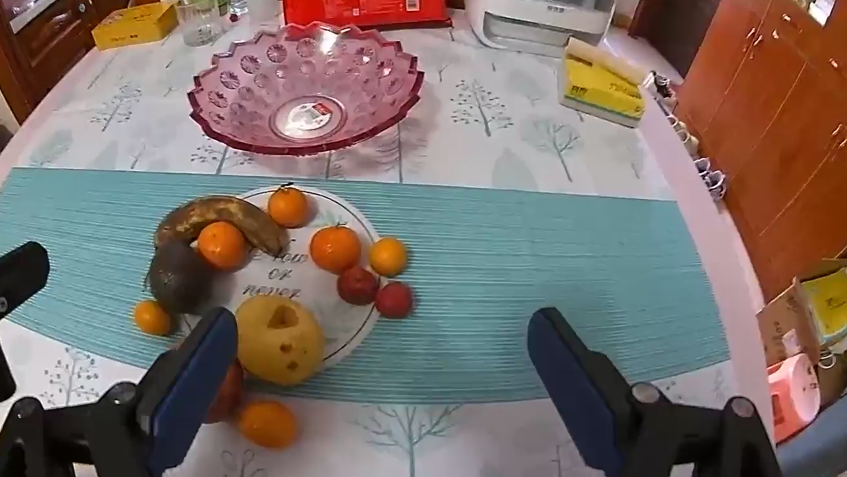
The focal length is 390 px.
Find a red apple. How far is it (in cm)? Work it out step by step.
Pixel: (357, 287)
Edge pixels: (337, 280), (377, 290)
Apparent size = √((377 - 337)² + (290 - 280)²) = 41 px
Physical size ≈ 3.5 cm
Depth = focal length · physical size / apparent size = 390 · 3.5 / 41 = 33.3 cm
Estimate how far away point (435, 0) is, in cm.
61.3
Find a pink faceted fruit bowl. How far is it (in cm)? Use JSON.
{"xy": [297, 90], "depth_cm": 48.6}
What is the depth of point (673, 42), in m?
2.275
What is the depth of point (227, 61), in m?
0.448
